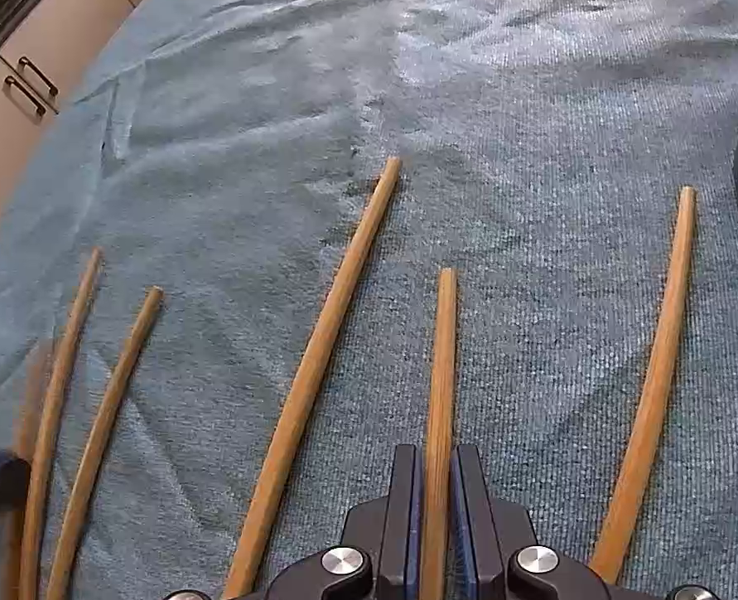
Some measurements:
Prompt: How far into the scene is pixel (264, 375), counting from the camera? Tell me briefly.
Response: Around 15.9 centimeters.

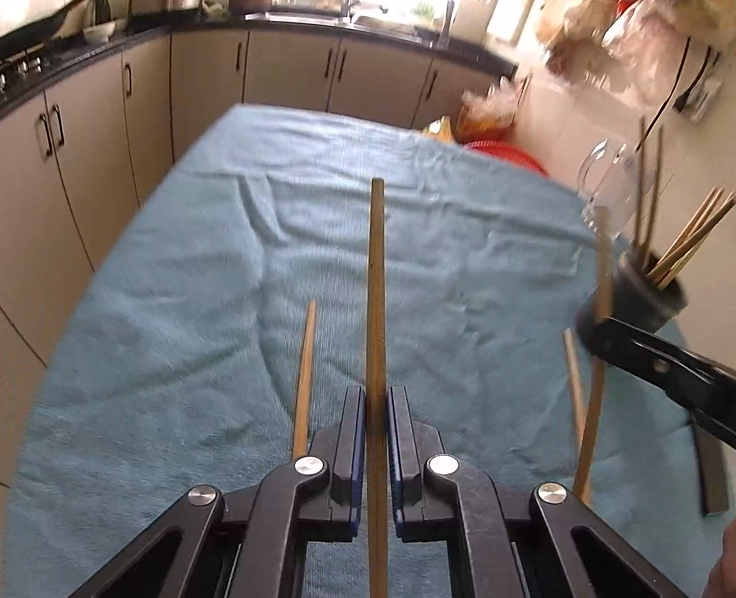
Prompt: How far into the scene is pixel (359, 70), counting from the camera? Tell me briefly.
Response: Around 118.4 centimeters.

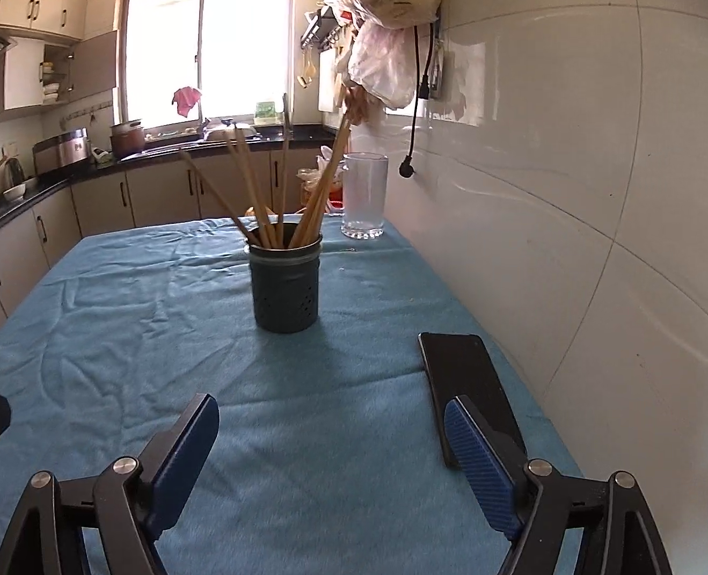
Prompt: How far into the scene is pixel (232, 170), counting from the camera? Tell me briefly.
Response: Around 143.9 centimeters.

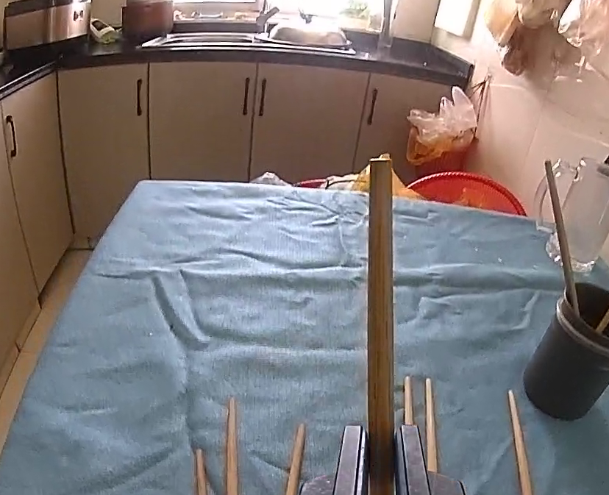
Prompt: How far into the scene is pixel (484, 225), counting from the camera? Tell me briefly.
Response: Around 63.4 centimeters.

